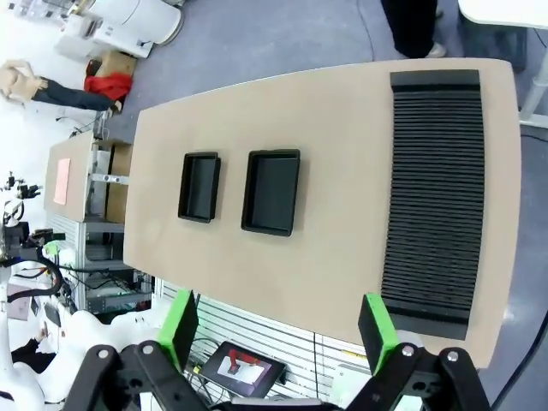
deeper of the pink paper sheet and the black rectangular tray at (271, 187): the pink paper sheet
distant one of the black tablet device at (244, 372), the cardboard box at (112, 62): the cardboard box
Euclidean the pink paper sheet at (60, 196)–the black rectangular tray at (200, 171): 1.830m
